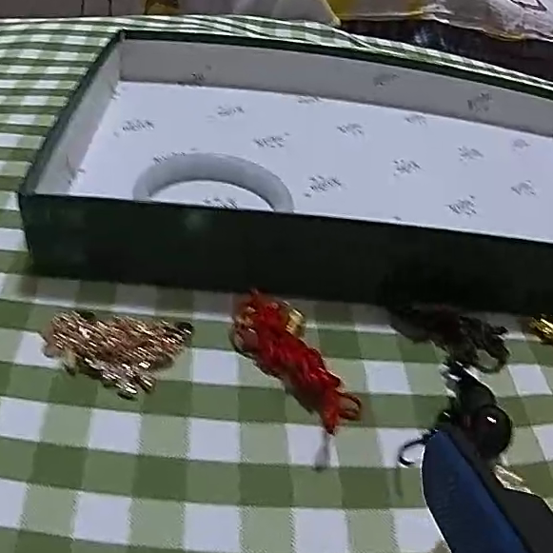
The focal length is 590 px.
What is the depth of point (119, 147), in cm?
29.6
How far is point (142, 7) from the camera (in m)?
0.766
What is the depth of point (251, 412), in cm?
17.4
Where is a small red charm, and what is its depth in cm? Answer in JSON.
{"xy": [266, 328], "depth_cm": 18.9}
